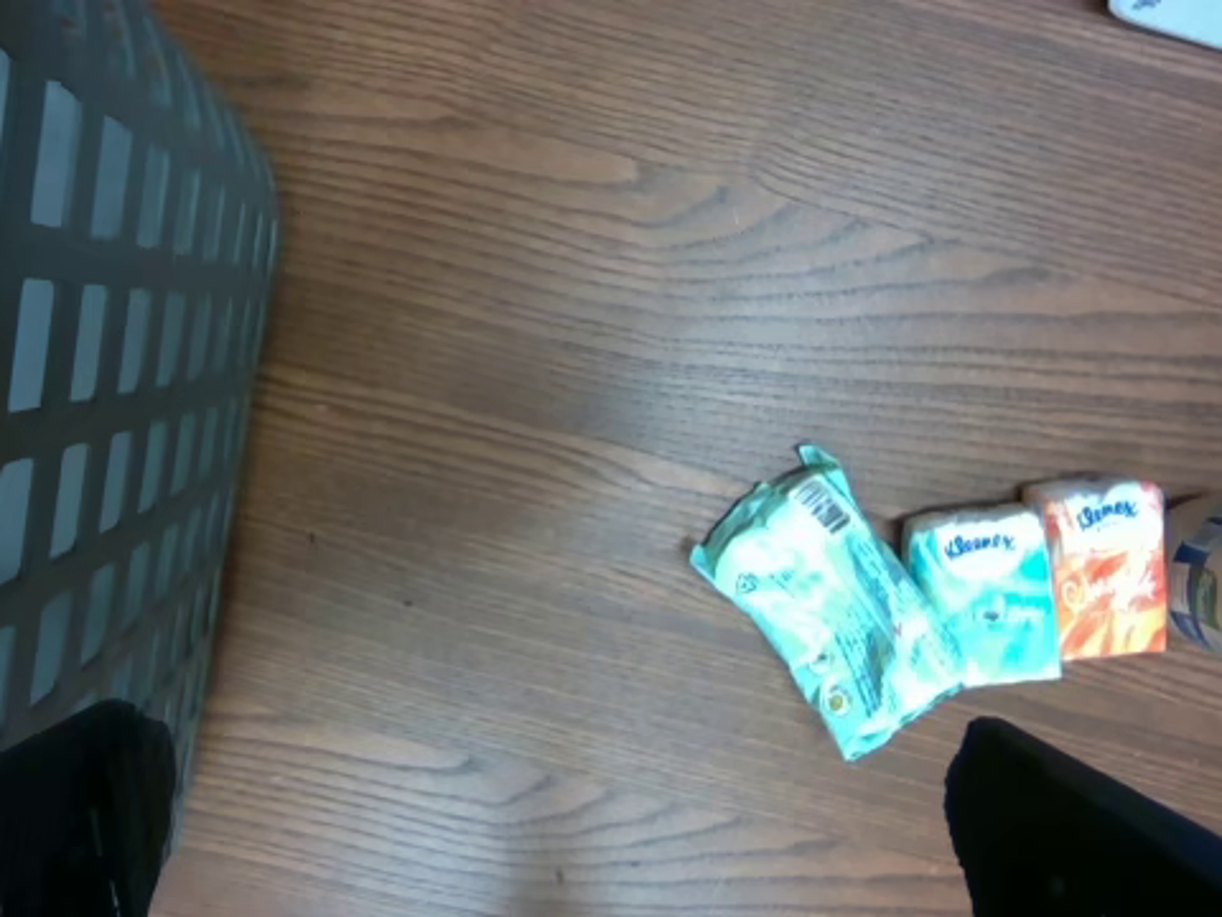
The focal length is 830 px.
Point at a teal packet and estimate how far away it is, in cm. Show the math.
Position in the image: (795, 559)
Endpoints: (751, 495), (920, 712)
Size in the image = √((920 − 751)² + (712 − 495)²) = 275 px
Actual size ≈ 11.6 cm
Depth = focal length × actual size / size in the image = 830 × 11.6 / 275 = 35.0 cm
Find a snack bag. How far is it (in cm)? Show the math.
Position in the image: (1101, 510)
Endpoints: (1093, 480), (1109, 653)
Size in the image = √((1109 − 1093)² + (653 − 480)²) = 174 px
Actual size ≈ 7.6 cm
Depth = focal length × actual size / size in the image = 830 × 7.6 / 174 = 36.3 cm
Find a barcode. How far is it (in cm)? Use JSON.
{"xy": [813, 495], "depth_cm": 35.6}
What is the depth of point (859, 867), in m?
0.403
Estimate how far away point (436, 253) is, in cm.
36.4
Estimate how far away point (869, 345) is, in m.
0.368
